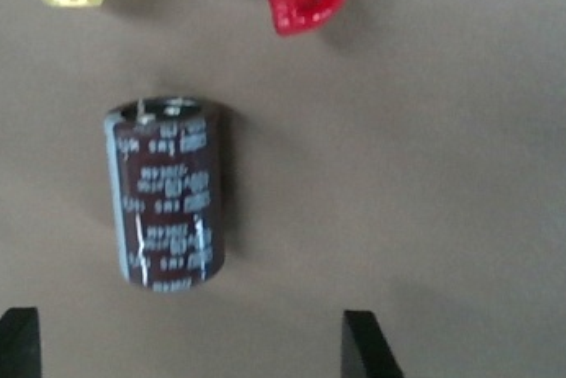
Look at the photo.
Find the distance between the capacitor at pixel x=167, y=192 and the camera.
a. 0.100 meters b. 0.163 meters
b.
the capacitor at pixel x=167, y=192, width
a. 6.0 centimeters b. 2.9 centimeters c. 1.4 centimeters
b.
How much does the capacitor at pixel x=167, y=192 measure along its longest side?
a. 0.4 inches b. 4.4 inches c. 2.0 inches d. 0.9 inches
c.
